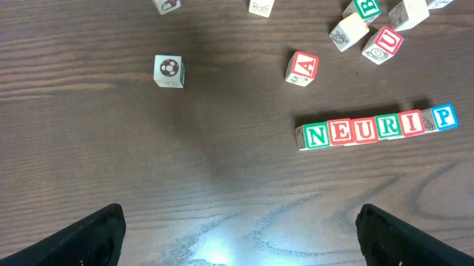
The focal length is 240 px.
the cube located at (168,74) distance from lens: 27.3 cm.
sideways alignment to the cube located at (168,74): Left 8.0 cm.
